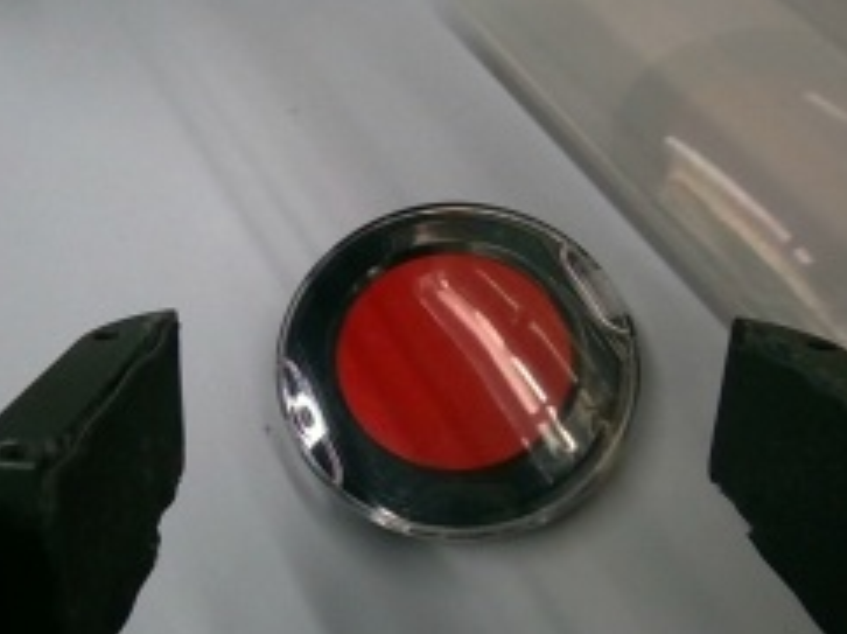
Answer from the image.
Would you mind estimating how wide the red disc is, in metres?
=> 0.040
